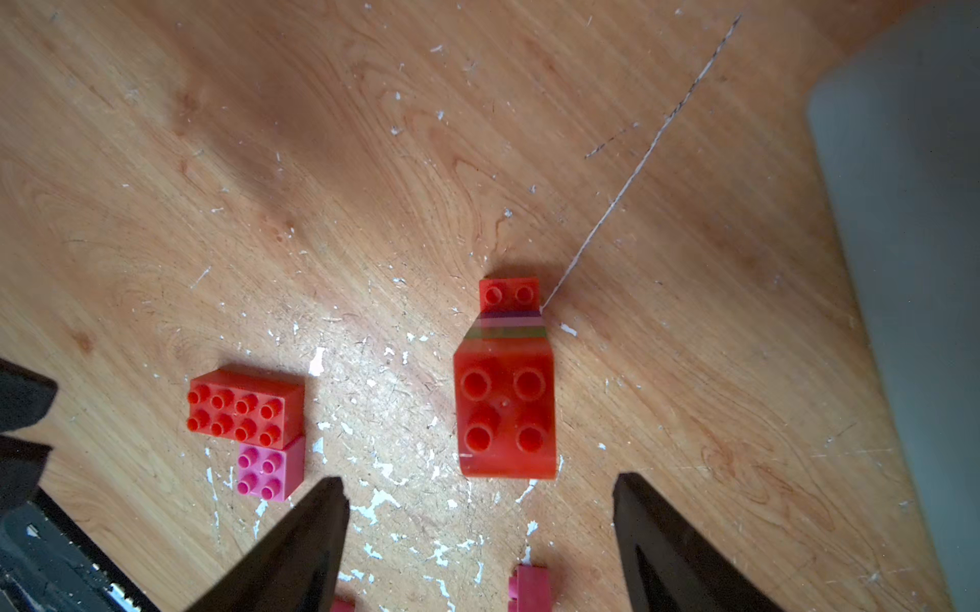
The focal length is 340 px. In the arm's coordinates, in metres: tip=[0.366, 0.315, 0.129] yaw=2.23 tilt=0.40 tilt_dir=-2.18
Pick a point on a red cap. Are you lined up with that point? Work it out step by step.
Red cap: at (504, 414)
Where the gripper would land: (487, 468)
Offset right in the image ≈ 0.005 m
Offset up in the image ≈ 0.016 m
Image right, in the arm's axes = (cos(yaw), sin(yaw)) = (cos(2.23), sin(2.23)) = (-0.612, 0.790)
Image up, in the arm's axes = (-sin(yaw), cos(yaw)) = (-0.790, -0.612)
Move = offset right * image right + offset up * image up = 0.005 * (-0.612, 0.790) + 0.016 * (-0.790, -0.612) = (-0.016, -0.006) m
Target = tip + move = (0.366, 0.315) + (-0.016, -0.006) = (0.350, 0.309) m
Length of the move = sqrt((-0.016)^2 + (-0.006)^2) = 0.017 m
Lined up (within 0.02 m)? 0.017 < 0.02, so yes
